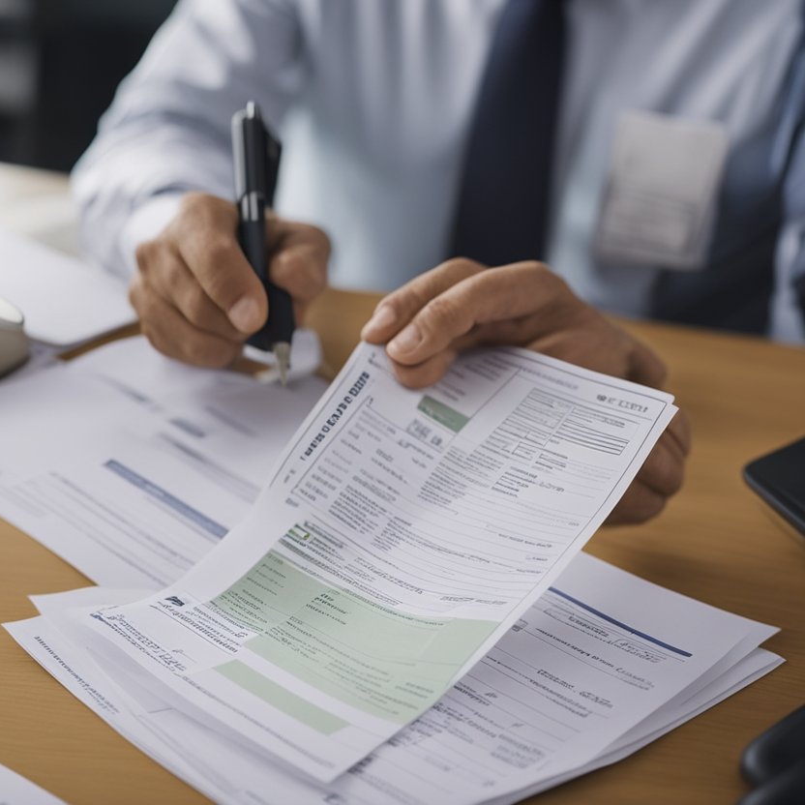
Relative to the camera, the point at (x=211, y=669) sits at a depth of 58.9 cm.
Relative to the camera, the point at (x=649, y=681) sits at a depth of 60.0 cm.
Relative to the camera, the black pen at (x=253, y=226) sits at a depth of 78.2 cm.
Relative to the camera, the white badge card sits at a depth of 101.0 cm.
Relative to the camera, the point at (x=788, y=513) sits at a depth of 69.8 cm.
